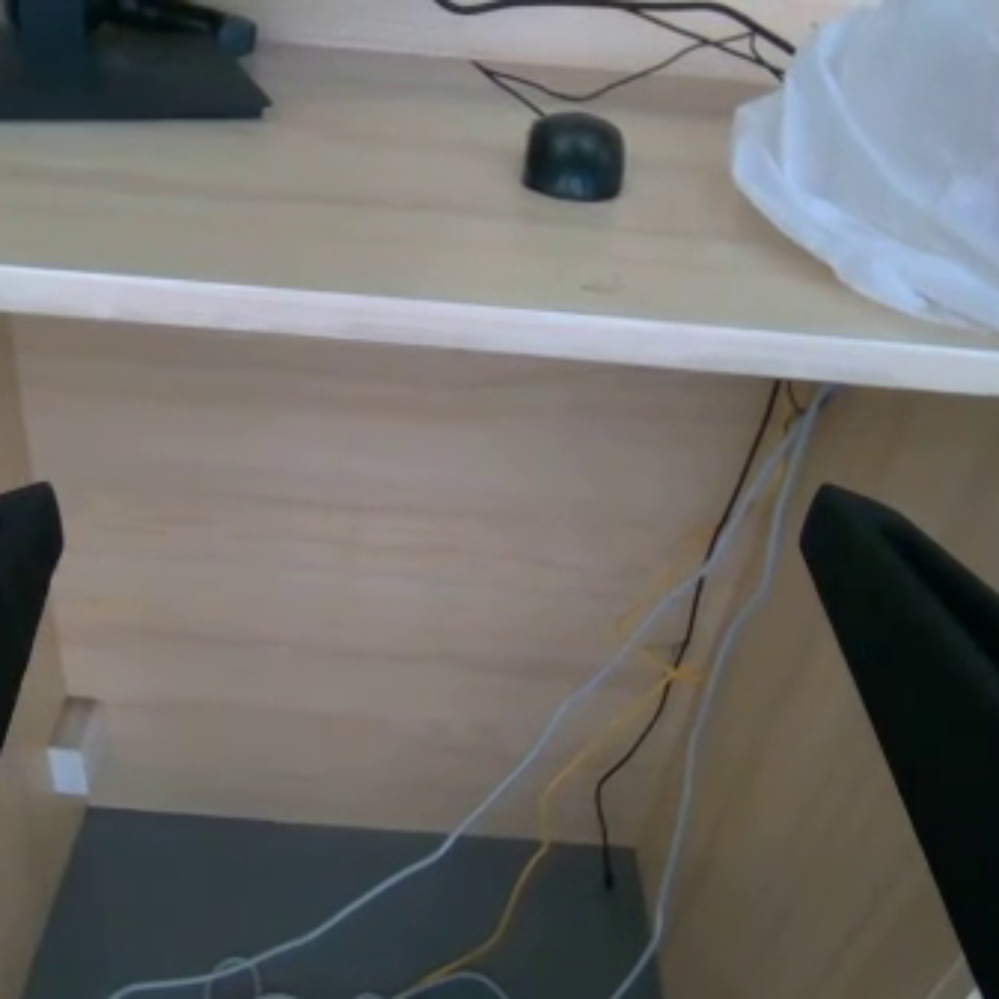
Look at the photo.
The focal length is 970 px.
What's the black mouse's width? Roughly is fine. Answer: approximately 0.05 m
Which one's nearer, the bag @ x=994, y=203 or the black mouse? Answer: the bag
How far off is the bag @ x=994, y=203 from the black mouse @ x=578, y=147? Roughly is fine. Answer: approximately 0.20 m
